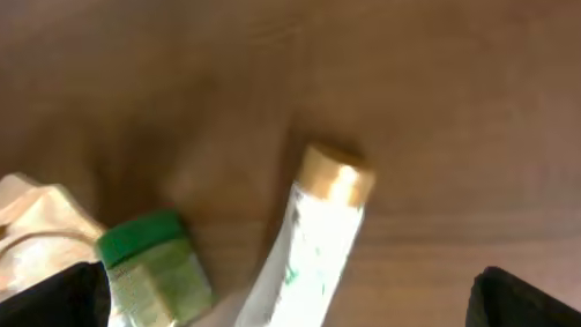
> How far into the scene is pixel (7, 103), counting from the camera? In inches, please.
16.5 inches
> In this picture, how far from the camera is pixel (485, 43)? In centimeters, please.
24.0 centimeters
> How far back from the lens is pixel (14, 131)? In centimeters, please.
41.5 centimeters
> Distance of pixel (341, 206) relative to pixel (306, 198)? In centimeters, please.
2.2 centimeters
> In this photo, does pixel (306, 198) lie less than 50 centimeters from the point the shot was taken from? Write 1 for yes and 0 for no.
1
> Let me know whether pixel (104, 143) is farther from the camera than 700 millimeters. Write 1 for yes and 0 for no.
0
